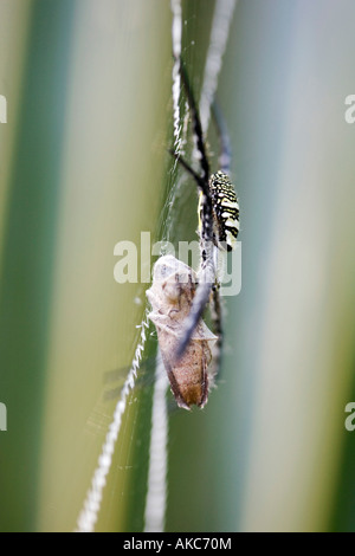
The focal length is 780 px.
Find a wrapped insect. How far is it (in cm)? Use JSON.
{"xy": [172, 330], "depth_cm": 12.6}
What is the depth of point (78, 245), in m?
0.15
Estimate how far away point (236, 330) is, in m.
0.18
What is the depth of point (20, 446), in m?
0.15
